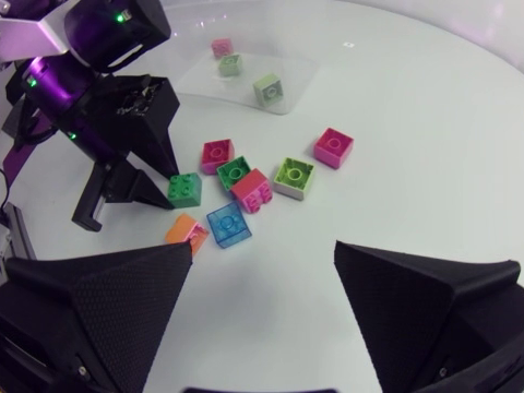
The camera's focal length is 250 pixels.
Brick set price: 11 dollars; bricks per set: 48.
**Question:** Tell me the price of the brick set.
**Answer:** The brick set costs 11 dollars.

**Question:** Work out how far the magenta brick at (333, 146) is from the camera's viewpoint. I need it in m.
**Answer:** About 0.258 m.

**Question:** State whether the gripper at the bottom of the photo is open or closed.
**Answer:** The gripper is open.

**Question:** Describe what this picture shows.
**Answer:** A black robotic hand reaches toward colourful toy bricks scattered on a white table, with a clear container holding a few more bricks behind them and two dark gripper fingers in the foreground.

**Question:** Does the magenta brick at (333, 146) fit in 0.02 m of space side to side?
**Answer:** No.

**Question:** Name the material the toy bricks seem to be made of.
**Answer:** Hard, shiny plastic

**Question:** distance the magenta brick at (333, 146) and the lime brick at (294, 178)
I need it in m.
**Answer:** About 0.057 m.

